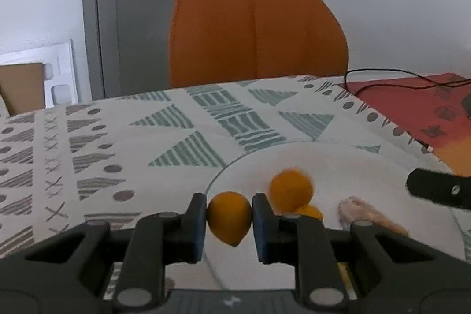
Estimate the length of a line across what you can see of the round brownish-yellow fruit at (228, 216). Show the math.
Actual size ≈ 2.1 cm
Endpoints: (217, 238), (241, 194)
Size in the image = sqrt((241 - 217)^2 + (238 - 194)^2) = 50 px
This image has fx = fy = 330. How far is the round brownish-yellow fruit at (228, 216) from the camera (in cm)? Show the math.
Depth = focal length * actual size / size in the image = 330 * 2.1 / 50 = 13.9 cm
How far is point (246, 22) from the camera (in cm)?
77.3
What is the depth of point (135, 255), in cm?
7.5
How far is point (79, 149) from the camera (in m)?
0.338
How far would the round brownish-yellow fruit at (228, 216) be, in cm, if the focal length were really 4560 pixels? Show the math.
Depth = focal length * actual size / size in the image = 4560 * 2.1 / 50 = 191.5 cm
